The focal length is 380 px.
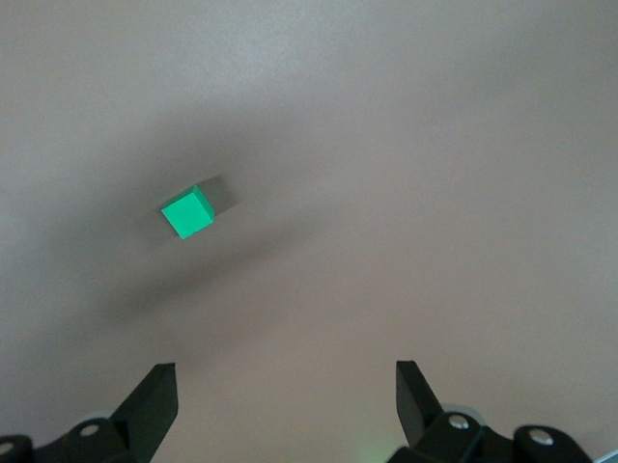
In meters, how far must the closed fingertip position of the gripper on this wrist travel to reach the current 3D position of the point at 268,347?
0.317

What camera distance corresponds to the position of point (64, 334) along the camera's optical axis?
1.340 feet

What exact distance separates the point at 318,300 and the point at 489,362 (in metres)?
0.295

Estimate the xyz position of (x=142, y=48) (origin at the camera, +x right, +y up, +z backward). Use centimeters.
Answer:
(-14.9, 16.2, -32.6)

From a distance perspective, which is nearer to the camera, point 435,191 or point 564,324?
point 435,191

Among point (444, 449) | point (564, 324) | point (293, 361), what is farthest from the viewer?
point (564, 324)

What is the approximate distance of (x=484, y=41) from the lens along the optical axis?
1.249ft

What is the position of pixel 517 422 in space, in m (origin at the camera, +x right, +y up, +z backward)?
(0.344, -0.318, -0.618)

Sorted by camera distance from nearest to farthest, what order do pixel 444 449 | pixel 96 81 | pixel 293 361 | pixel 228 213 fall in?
1. pixel 444 449
2. pixel 96 81
3. pixel 228 213
4. pixel 293 361

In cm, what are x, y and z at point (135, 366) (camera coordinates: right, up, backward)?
(-20.8, -15.8, -44.0)

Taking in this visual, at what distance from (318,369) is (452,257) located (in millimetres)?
228

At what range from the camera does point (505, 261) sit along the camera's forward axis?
0.489 metres

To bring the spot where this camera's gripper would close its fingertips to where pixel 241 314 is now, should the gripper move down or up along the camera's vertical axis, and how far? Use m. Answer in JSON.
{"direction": "down", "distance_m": 0.037}

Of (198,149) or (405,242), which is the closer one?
(198,149)

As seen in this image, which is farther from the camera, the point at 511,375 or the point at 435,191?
the point at 511,375

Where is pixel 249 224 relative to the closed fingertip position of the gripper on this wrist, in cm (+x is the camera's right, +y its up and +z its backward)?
(-5.6, 6.9, -24.1)

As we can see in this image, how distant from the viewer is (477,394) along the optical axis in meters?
0.573

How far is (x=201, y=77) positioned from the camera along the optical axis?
343mm

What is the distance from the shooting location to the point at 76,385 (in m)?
0.434

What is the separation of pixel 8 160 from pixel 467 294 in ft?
1.745

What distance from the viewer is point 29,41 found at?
0.309 meters

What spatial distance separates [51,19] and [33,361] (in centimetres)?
35.0

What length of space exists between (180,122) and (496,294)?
17.71 inches

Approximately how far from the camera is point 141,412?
11.9cm

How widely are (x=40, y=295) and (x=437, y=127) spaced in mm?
459

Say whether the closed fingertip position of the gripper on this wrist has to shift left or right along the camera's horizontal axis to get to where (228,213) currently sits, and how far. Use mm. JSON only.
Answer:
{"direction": "left", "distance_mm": 77}

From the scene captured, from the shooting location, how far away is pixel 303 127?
1.241 feet
